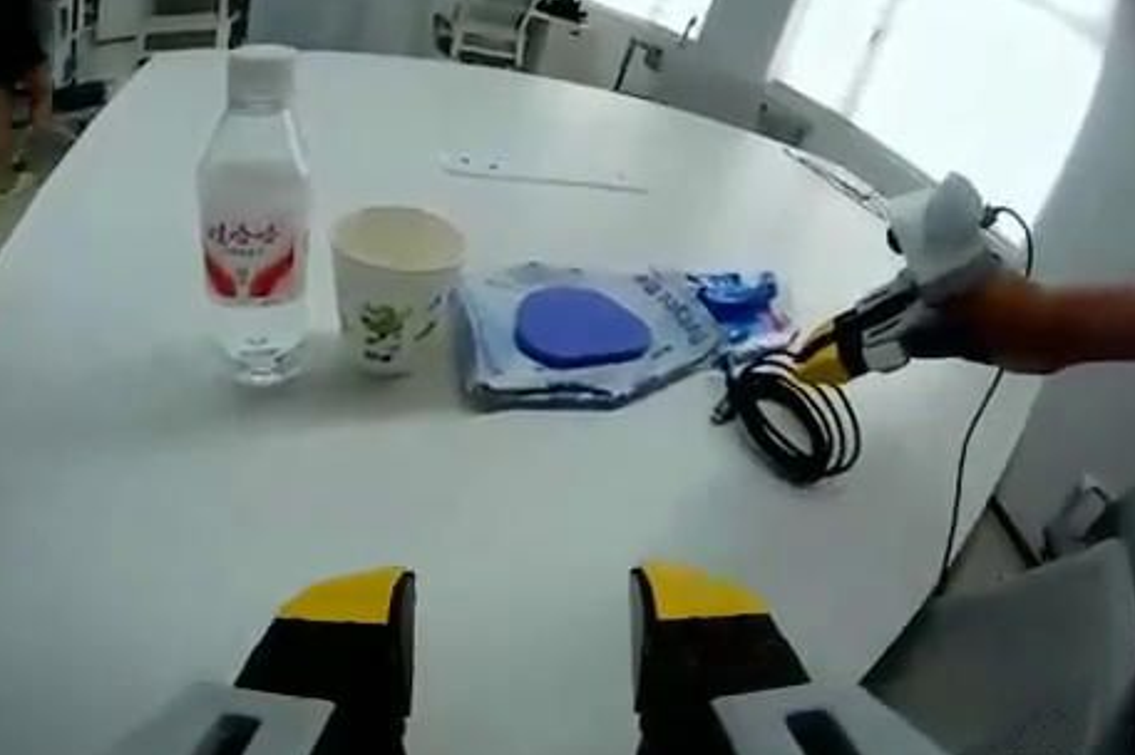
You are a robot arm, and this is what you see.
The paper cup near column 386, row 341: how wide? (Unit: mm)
It's about 61 millimetres across.
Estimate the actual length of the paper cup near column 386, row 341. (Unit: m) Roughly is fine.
Probably 0.10 metres.
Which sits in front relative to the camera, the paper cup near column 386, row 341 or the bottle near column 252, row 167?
The closer one is the bottle.
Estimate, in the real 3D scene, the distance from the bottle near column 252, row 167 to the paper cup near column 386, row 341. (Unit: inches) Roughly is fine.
Straight line: 5 inches.
